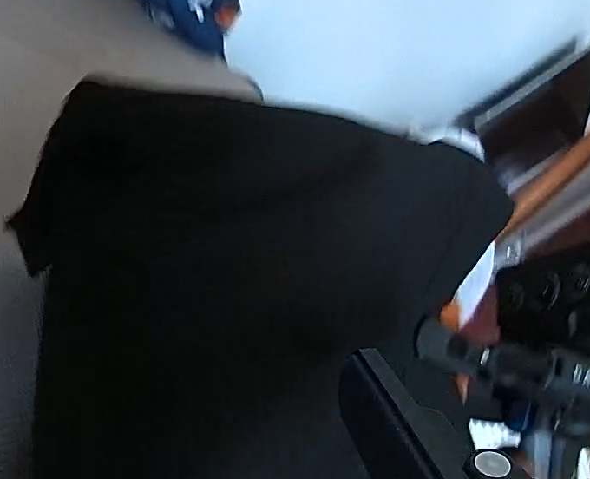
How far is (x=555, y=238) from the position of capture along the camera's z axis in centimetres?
370.4

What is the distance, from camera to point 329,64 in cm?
104.3

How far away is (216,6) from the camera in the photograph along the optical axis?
0.673 meters

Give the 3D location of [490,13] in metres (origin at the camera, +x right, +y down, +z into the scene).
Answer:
(0.490, -0.506, 1.122)

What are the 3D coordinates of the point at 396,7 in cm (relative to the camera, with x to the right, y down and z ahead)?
(22.1, -44.2, 96.8)

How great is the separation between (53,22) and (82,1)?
9.0 cm

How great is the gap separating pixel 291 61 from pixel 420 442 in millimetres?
974

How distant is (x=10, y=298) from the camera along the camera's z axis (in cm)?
21.0

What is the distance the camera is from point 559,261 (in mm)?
281

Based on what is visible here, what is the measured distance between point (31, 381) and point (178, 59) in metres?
0.485

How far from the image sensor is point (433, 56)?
3.863 feet

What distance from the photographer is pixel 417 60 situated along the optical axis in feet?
3.818

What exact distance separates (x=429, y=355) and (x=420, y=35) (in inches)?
39.98

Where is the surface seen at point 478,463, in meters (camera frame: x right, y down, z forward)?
(0.031, 0.034, 0.075)

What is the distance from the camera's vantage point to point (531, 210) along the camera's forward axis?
2533 millimetres

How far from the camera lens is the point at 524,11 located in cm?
117.6

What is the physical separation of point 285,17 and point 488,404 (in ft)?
2.538

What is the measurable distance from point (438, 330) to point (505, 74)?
55.37 inches
